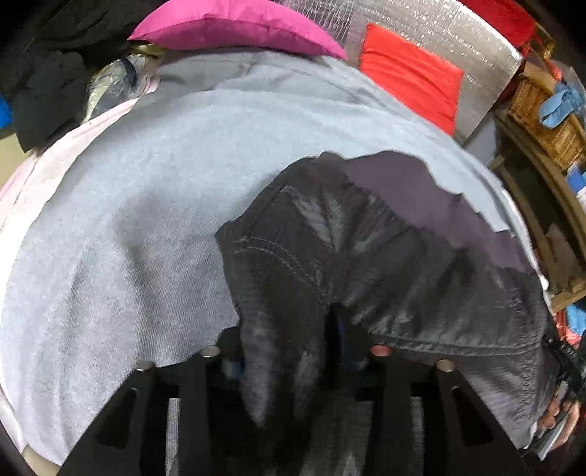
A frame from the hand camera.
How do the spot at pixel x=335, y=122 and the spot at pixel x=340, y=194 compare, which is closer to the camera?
The spot at pixel x=340, y=194.
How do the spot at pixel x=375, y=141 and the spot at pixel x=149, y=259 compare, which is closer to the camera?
The spot at pixel x=149, y=259.
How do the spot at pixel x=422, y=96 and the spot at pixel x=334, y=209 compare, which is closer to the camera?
The spot at pixel x=334, y=209.
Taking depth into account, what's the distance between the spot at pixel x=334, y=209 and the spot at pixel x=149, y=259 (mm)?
135 millimetres.
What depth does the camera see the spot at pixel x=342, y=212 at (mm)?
145 millimetres.
